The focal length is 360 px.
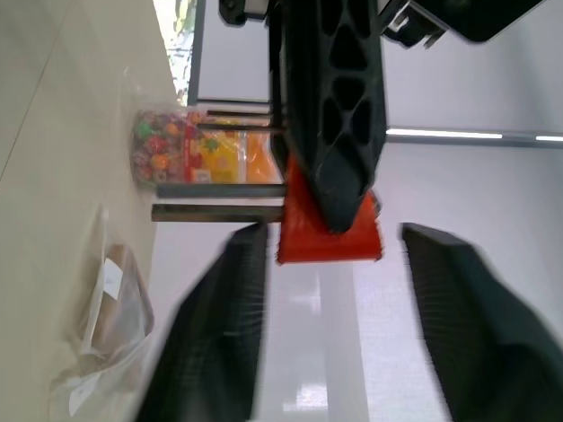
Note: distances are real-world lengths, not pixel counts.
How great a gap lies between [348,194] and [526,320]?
0.045 metres

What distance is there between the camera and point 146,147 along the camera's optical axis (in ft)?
1.573

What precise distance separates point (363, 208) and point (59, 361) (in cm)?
32.0

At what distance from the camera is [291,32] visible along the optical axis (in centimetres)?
9.0

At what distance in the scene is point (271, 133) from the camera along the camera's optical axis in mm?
120

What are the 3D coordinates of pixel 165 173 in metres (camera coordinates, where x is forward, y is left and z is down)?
(0.485, 0.159, -0.051)

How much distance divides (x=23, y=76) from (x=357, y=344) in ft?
2.071

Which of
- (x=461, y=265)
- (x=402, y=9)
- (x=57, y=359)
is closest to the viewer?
(x=461, y=265)

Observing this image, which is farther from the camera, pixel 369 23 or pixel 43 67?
pixel 43 67

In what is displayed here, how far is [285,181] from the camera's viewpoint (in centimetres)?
10.9

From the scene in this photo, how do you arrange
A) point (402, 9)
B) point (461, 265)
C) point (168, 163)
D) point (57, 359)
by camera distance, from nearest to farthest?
point (461, 265)
point (402, 9)
point (57, 359)
point (168, 163)

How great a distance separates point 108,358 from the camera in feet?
1.186

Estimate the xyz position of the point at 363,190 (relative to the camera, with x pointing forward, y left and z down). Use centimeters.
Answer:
(9.1, -2.1, -0.5)

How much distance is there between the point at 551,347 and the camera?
61mm

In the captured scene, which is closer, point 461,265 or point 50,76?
point 461,265

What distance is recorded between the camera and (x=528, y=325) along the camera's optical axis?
6.3 cm

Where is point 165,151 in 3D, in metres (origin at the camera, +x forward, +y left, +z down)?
(0.479, 0.157, -0.081)

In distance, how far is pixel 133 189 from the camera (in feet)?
1.585

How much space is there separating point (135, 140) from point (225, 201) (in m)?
0.423

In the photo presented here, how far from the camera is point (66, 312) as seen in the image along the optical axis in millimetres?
307

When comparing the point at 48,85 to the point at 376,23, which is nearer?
the point at 376,23

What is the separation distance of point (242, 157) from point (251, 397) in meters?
0.442
